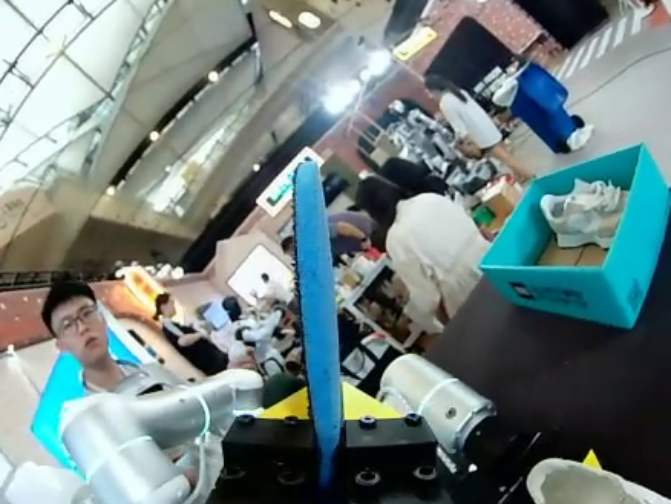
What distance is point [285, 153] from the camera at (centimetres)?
741.8cm.
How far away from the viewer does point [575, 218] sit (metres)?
0.526m.
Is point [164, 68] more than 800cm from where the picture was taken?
No.
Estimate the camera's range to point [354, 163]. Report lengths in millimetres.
7273mm.
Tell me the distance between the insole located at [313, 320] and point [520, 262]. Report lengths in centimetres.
75.8cm.
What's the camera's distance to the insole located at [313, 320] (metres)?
0.088m.
